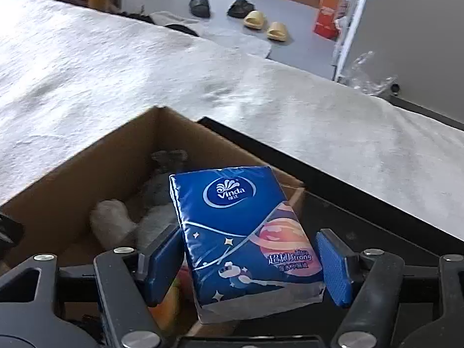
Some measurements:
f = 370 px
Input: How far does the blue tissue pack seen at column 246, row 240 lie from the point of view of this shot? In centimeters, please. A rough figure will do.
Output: Estimated at 12 cm.
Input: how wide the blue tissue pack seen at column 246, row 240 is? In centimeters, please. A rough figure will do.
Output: Something like 4 cm.
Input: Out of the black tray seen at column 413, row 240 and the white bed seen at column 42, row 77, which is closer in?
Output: The black tray is in front.
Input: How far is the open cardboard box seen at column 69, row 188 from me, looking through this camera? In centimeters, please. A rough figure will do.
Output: Estimated at 24 cm.
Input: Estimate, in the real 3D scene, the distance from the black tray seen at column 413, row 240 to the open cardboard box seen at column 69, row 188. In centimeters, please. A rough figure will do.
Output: approx 33 cm
